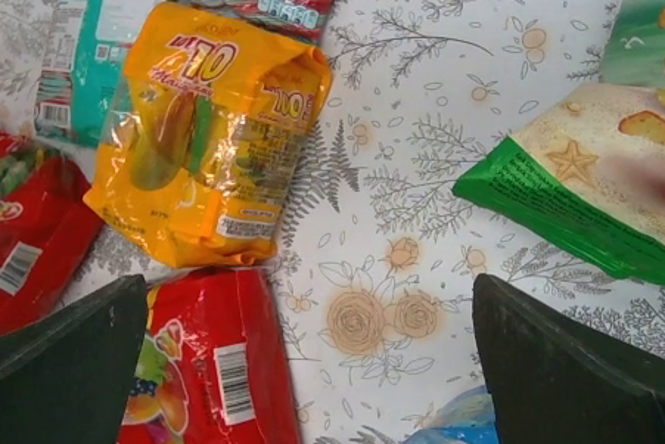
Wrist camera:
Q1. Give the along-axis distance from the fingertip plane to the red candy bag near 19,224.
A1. 0.194 metres

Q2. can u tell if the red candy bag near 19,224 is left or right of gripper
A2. left

